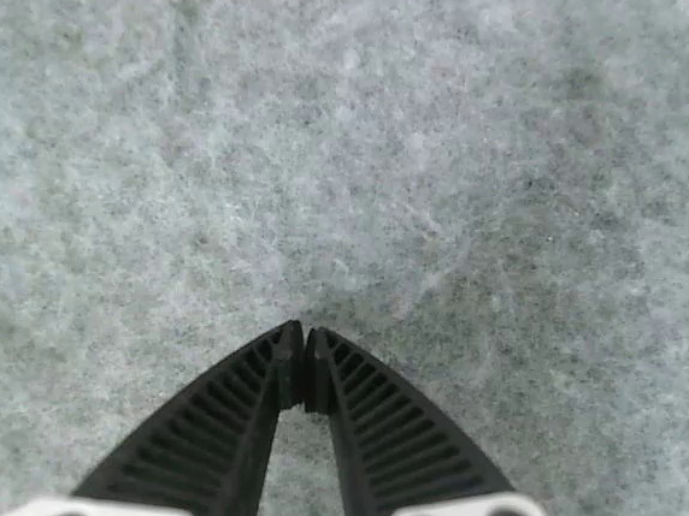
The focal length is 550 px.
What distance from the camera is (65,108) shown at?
160mm

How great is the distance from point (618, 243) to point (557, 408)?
5.2 cm

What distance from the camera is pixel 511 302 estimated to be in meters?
0.162

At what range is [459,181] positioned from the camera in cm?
16.4

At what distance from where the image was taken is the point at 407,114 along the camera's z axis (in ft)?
0.539

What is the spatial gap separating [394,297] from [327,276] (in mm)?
21

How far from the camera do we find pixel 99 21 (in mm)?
161

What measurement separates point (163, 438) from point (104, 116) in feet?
0.352

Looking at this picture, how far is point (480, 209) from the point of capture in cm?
16.3

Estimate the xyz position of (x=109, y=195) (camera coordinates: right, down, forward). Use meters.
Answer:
(-0.069, -0.018, 0.160)

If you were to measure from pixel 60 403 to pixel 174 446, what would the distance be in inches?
3.24

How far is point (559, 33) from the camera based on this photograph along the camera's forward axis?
0.547 feet

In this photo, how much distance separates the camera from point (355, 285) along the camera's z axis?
16.1 cm

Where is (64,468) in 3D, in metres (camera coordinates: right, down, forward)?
(-0.079, 0.060, 0.155)

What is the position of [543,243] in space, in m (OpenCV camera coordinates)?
(0.059, -0.004, 0.164)

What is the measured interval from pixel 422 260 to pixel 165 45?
0.100m

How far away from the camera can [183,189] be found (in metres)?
0.161

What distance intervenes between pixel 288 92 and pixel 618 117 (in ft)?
0.325
